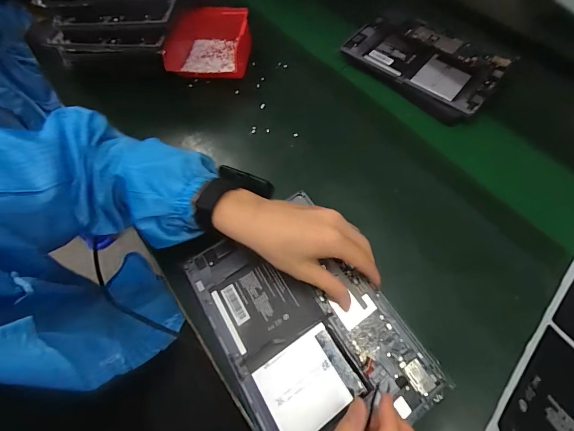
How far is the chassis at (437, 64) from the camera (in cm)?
59.0
